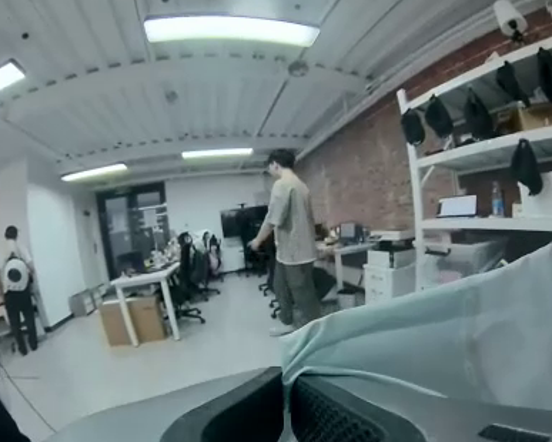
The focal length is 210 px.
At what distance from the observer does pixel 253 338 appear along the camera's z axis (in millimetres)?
1908

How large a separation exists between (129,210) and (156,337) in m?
3.375

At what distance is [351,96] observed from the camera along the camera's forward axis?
273.4 cm

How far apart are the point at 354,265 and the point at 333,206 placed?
41.18 inches

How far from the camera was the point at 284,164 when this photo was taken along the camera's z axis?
5.822ft

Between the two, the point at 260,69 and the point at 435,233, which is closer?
the point at 435,233

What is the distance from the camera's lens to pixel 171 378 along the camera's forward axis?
1317 mm

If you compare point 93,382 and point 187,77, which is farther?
point 187,77

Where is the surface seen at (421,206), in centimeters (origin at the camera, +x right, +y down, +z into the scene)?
(100.3, -13.7, 135.1)

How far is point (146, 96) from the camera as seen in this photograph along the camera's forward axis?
230.3cm

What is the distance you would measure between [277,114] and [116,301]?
3.367 m

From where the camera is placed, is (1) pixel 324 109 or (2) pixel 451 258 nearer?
(2) pixel 451 258

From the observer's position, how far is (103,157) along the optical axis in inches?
131.37

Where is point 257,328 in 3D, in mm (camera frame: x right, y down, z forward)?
(-207, 1151, 2124)

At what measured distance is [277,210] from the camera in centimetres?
161.4

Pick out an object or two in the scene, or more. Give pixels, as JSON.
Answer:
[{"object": "tablecloth", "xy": [489, 327]}]

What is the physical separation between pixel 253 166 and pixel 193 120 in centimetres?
174.9

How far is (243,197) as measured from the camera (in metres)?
4.651
